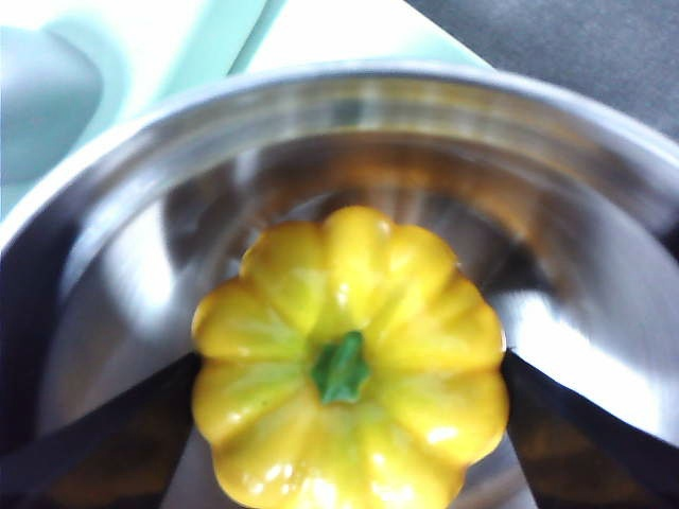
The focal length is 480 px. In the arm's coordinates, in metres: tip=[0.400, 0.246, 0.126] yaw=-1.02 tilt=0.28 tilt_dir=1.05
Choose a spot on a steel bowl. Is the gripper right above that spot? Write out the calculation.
Steel bowl: at (350, 101)
Going straight down, the gripper lands at: (351, 367)
Offset right in the picture ≈ -0.002 m
Offset up in the picture ≈ 0.067 m
Picture right, in the arm's axes = (cos(yaw), sin(yaw)) = (cos(-1.02), sin(-1.02)) = (0.523, -0.852)
Picture up, in the arm's axes = (-sin(yaw), cos(yaw)) = (0.852, 0.523)
Move = offset right · picture right + offset up · picture up = -0.002 · (0.523, -0.852) + 0.067 · (0.852, 0.523) = (0.056, 0.037) m
New position = tip + move = (0.400, 0.246) + (0.056, 0.037) = (0.456, 0.283) m
Distance to move = √(0.056² + 0.037²) = 0.067 m
Lined up (within 0.02 m)? 0.067 ≥ 0.02, so no
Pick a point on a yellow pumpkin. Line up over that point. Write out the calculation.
Yellow pumpkin: at (350, 351)
Going straight down, the gripper lands at: (351, 367)
Offset right in the picture ≈ 0.002 m
Offset up in the picture ≈ 0.011 m
Picture right, in the arm's axes = (cos(yaw), sin(yaw)) = (cos(-1.02), sin(-1.02)) = (0.523, -0.852)
Picture up, in the arm's axes = (-sin(yaw), cos(yaw)) = (0.852, 0.523)
Move = offset right · picture right + offset up · picture up = 0.002 · (0.523, -0.852) + 0.011 · (0.852, 0.523) = (0.010, 0.004) m
New position = tip + move = (0.400, 0.246) + (0.010, 0.004) = (0.410, 0.250) m
Distance to move = √(0.010² + 0.004²) = 0.011 m
Lined up already (within 0.02 m)? 0.011 < 0.02, so yes
